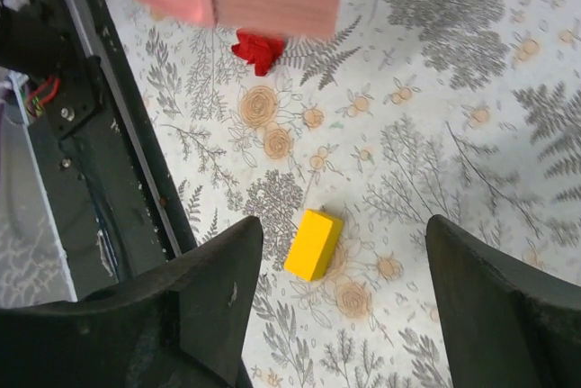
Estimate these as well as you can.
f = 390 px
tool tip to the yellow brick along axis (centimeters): 6.8
